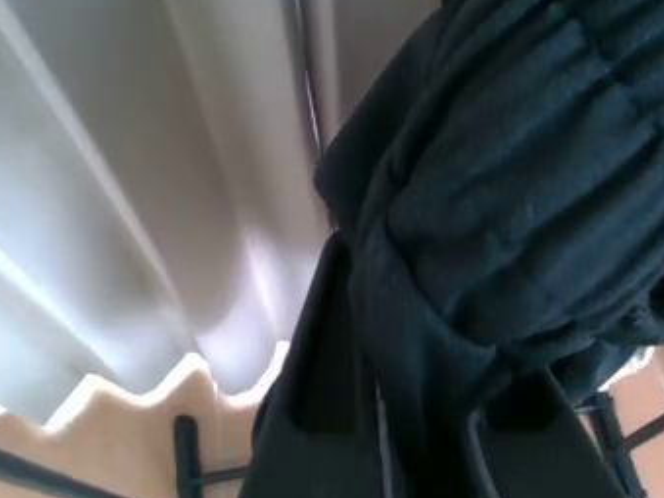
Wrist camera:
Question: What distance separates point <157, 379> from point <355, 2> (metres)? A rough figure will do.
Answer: 0.90 metres

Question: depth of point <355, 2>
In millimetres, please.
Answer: 572 millimetres

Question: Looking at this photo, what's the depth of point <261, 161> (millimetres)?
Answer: 735 millimetres

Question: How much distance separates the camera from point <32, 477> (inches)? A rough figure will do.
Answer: 22 inches

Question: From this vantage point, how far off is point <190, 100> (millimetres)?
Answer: 649 millimetres

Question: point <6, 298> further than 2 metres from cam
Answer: nope

